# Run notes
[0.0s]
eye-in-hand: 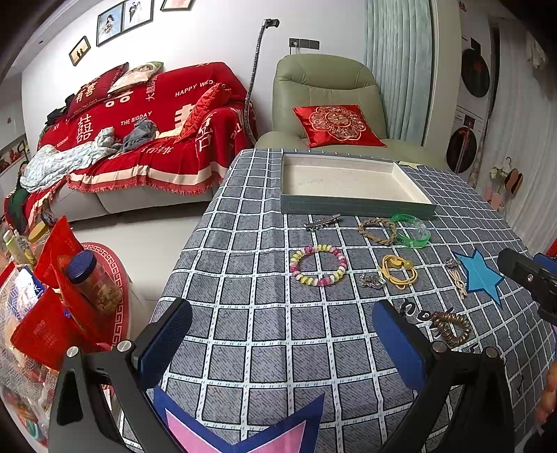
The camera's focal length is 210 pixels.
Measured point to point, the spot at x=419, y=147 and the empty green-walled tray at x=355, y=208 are 1008 millimeters apart.
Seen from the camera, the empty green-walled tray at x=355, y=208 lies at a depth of 332 millimeters.
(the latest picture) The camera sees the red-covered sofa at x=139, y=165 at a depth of 918 millimeters.
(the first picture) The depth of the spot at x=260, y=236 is 307 millimeters.
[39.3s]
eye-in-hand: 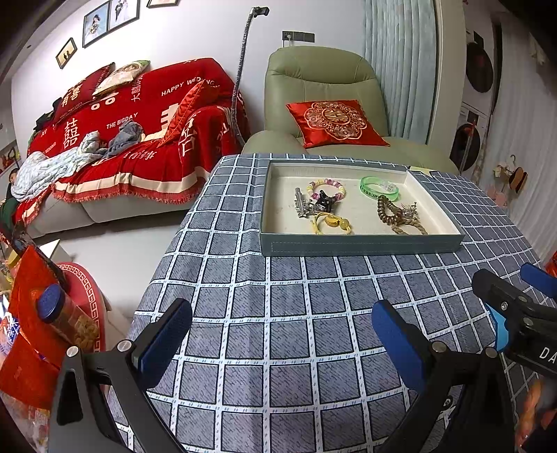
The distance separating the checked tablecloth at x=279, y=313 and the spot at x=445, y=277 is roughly 217 millimeters.
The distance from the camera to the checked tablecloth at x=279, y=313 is 195 millimeters.
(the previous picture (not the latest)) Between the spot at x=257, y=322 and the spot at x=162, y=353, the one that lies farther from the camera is the spot at x=257, y=322.
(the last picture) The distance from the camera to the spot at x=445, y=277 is 215 millimeters.
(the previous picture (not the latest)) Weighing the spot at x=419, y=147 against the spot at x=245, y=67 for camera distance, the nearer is the spot at x=419, y=147.
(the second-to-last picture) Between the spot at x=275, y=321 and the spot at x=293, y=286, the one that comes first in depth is the spot at x=275, y=321.
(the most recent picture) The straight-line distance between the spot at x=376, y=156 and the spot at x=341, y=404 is 845 millimeters.
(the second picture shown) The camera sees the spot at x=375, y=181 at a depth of 378 millimeters.
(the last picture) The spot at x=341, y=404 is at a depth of 128 millimeters.
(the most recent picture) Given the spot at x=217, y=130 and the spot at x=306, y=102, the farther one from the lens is the spot at x=306, y=102.
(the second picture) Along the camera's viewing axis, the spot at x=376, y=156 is 755 millimeters out.
